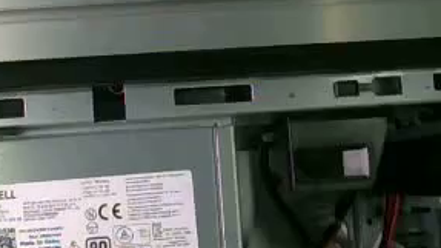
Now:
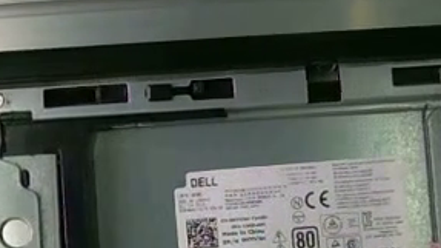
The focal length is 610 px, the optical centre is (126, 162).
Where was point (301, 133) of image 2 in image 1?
[96, 149]
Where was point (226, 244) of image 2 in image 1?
out of view
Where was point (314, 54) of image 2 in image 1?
[101, 76]
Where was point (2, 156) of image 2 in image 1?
out of view
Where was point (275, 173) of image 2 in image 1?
[71, 186]
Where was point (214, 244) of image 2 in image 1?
out of view
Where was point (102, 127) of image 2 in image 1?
out of view
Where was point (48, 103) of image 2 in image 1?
out of view
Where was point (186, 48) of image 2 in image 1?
out of view
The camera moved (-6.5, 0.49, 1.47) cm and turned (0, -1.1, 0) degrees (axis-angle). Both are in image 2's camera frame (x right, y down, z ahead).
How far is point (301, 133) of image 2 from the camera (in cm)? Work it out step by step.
Match in image 1: (96, 149)
Lens distortion: small
With the camera's turn undone = (96, 149) rotated by (0, 1.1, 0) degrees = (108, 149)
Shift in x = 108 − 301 = -193 px
Pixels from centre = 108 − 126 = -18 px
Depth = (focal length × move right − pixels from centre × move ahead) ÷ shift = (610 × (-6.5) − (-18) × 1.47) ÷ (-193) = (-3965 − (-26.46)) ÷ (-193) = -3938.54 ÷ (-193) = 20.4 cm
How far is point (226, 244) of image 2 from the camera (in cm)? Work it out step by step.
Match in image 1: out of view, so can't triangulate
Depth by eye ≈ 20.1 cm
